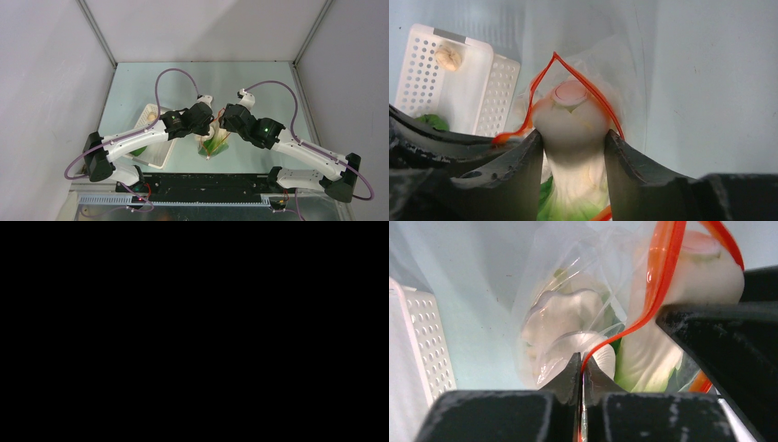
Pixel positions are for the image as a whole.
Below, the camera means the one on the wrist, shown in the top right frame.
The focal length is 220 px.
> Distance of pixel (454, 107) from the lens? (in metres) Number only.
0.459
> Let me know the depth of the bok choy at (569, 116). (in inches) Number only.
5.2
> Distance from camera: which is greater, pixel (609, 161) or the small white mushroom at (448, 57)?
small white mushroom at (448, 57)
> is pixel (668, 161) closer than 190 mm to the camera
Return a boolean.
false
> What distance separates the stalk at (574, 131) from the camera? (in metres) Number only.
0.131
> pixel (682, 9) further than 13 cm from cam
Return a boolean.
true
